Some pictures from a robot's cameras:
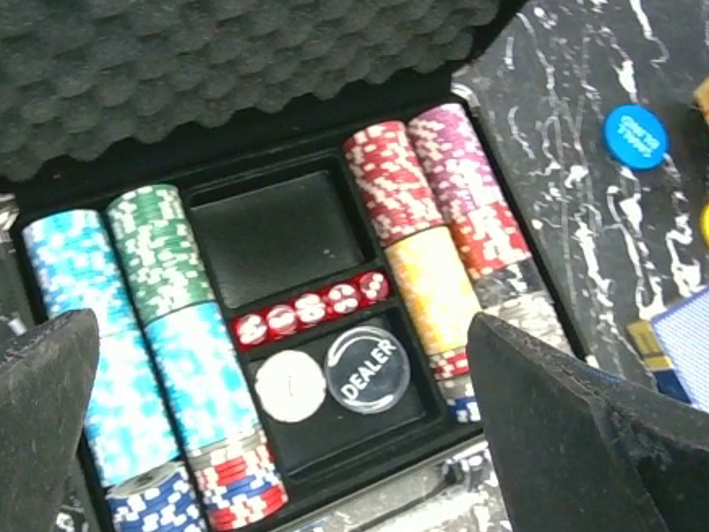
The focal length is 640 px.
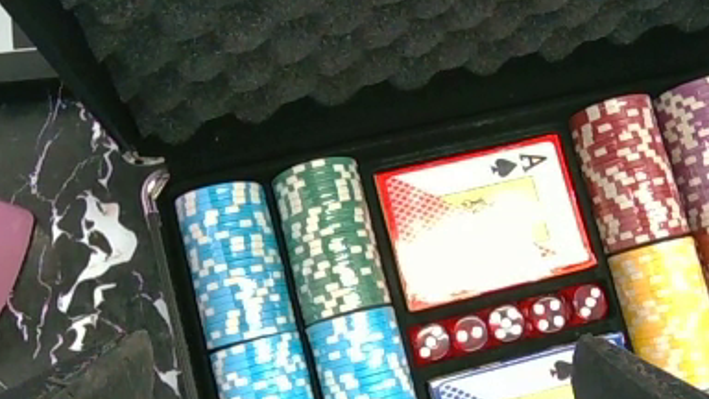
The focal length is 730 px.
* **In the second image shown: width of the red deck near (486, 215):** 9.0 centimetres
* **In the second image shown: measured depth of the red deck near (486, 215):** 33.7 centimetres
